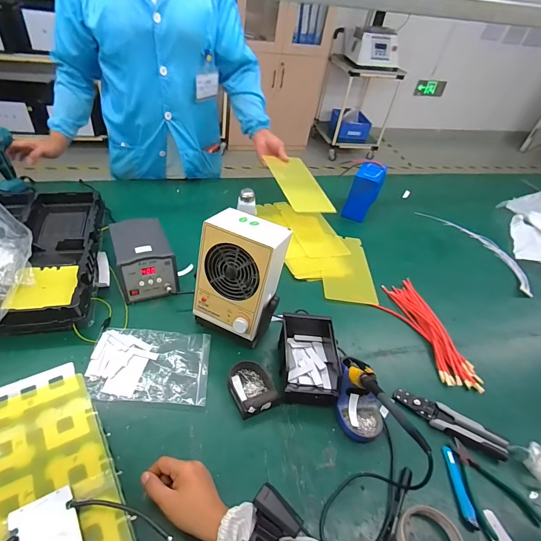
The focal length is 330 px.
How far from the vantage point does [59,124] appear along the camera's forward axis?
3.303ft

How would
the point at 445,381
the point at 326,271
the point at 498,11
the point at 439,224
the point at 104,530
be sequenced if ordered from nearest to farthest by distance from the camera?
the point at 104,530 → the point at 498,11 → the point at 445,381 → the point at 326,271 → the point at 439,224

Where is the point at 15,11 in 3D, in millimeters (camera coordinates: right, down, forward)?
(-1550, -1542, 2046)

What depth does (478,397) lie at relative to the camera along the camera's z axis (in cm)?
67.9

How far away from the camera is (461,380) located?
69.8 cm

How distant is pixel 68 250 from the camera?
77.0 cm

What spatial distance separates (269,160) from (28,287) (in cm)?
74.6

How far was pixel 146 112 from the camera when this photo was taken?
100.4 cm

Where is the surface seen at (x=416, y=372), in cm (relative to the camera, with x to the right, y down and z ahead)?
(30.5, 22.3, 71.5)

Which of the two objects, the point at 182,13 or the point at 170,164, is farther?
the point at 170,164

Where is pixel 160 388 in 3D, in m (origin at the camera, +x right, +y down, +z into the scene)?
(-0.204, 0.221, 0.575)

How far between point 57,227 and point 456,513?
105.7cm

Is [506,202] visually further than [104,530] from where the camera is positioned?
Yes

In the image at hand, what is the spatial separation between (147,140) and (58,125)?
269 mm

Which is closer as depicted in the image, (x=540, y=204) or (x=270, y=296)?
(x=270, y=296)

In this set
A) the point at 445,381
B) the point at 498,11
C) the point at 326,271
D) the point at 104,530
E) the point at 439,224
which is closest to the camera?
the point at 104,530

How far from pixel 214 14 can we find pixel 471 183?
1.02 metres

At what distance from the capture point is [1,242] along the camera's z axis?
0.65 m

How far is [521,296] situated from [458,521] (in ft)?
2.13

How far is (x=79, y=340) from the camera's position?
628mm

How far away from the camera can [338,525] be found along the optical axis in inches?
18.29

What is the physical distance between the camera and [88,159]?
2401 millimetres

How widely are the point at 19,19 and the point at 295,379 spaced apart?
9.010 ft
